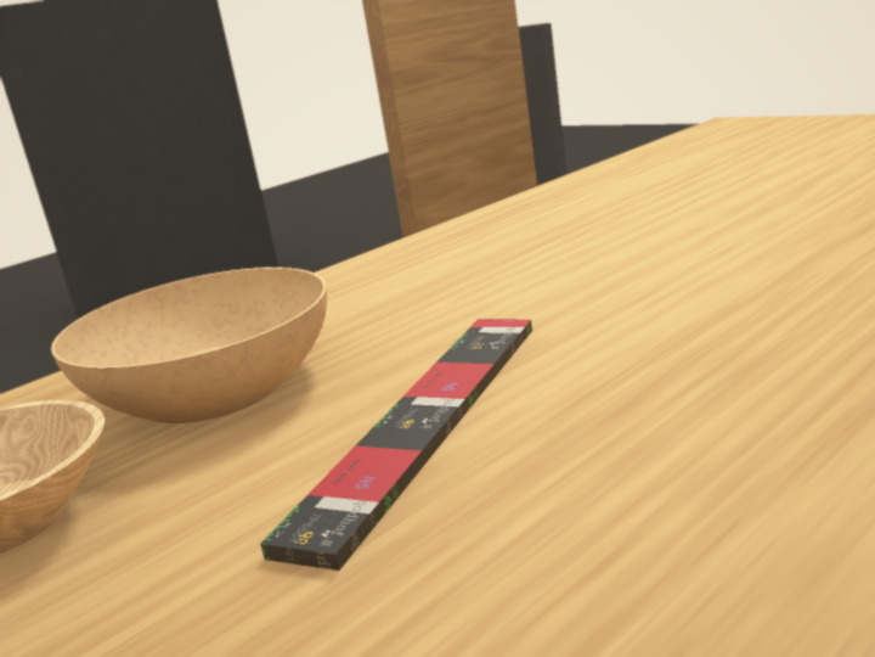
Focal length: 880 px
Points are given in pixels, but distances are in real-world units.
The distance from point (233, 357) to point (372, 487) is 9.3 centimetres.
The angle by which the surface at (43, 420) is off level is 56°.
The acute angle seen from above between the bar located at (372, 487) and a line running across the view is 66°.
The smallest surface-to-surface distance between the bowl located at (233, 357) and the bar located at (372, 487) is 5.2 centimetres.
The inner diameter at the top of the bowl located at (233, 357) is 12.3 centimetres.
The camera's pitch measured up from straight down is 70°.
